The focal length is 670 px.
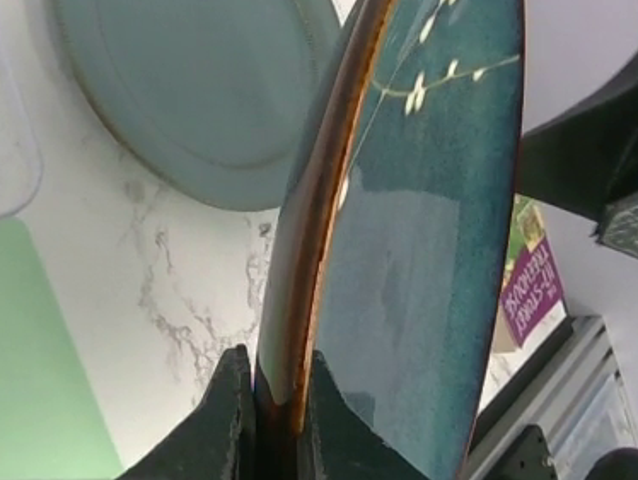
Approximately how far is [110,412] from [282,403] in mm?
269

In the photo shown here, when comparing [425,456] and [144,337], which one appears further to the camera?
[144,337]

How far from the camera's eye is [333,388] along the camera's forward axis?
115 mm

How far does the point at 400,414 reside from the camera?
225 millimetres

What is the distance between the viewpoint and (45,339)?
0.323 m

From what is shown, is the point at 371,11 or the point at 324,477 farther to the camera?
the point at 371,11

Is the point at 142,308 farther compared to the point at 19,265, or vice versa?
the point at 142,308

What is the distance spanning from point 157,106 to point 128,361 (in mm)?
149

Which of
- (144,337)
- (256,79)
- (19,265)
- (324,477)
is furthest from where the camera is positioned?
(256,79)

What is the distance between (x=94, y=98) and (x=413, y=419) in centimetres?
23.1

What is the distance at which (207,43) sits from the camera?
16.94 inches

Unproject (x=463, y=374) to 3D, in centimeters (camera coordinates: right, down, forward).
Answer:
(5.7, 5.3, 26.4)

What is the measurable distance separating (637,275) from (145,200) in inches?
22.64

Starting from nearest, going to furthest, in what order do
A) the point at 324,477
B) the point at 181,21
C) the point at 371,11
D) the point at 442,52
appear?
the point at 324,477
the point at 371,11
the point at 442,52
the point at 181,21

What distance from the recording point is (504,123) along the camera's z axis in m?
0.254

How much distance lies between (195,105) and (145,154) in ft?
0.197

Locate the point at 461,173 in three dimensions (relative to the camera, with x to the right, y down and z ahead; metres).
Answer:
(0.051, -0.024, 0.245)

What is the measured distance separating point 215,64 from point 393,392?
0.283 metres

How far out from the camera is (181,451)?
8.6 centimetres

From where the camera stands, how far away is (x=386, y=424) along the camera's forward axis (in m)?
0.214

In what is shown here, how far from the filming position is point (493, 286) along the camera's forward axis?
276 mm

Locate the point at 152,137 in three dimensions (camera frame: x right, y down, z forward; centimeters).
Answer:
(-9.4, -5.7, 37.7)

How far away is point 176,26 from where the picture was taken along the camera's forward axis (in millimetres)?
416
